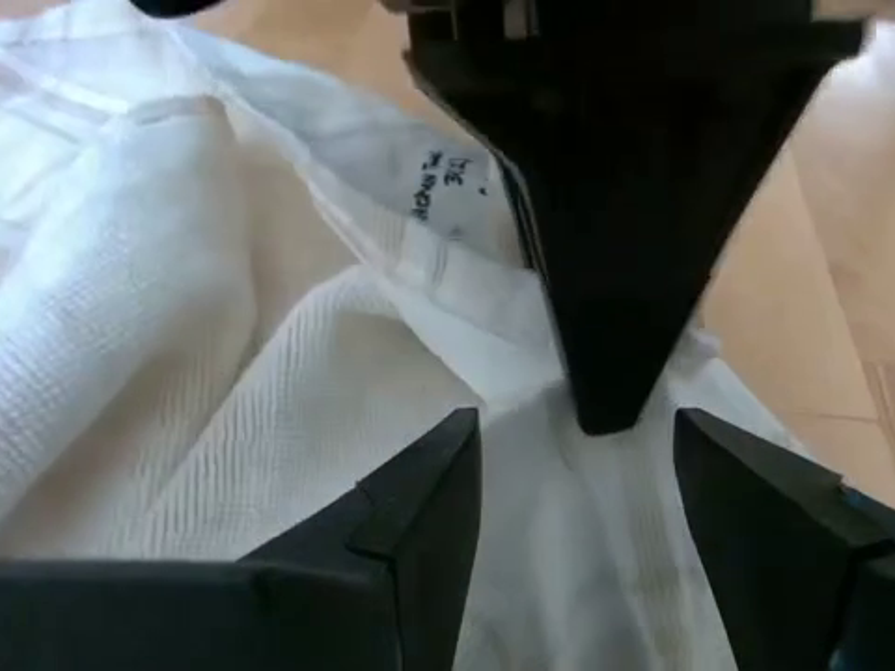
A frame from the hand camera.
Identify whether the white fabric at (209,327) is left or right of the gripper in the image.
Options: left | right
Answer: left
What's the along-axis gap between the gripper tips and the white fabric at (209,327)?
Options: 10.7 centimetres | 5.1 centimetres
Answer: 5.1 centimetres
